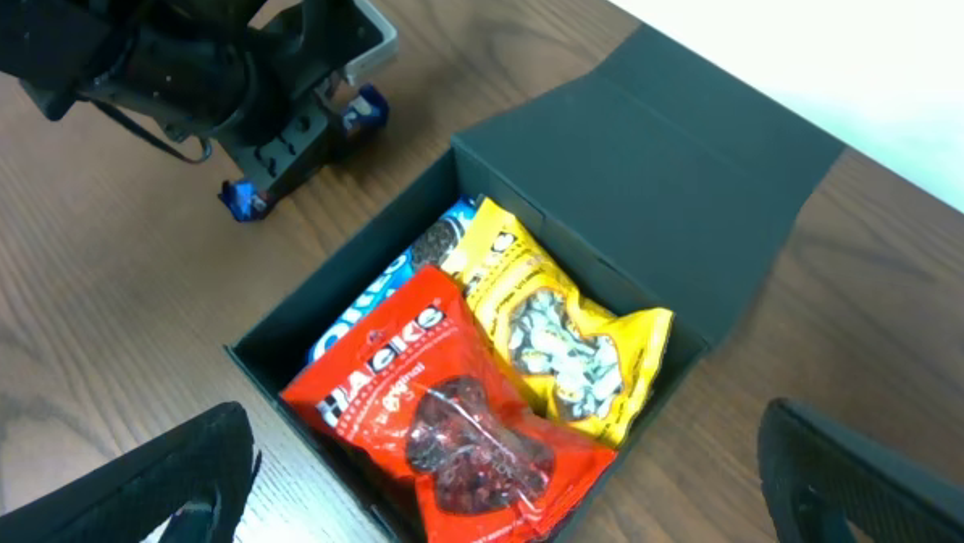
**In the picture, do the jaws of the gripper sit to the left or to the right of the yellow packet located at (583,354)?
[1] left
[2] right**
1

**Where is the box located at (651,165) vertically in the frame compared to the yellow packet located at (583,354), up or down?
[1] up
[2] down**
1

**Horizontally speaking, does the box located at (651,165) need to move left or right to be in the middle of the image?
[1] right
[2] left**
2

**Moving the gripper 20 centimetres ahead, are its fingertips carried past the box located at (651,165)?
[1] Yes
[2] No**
2

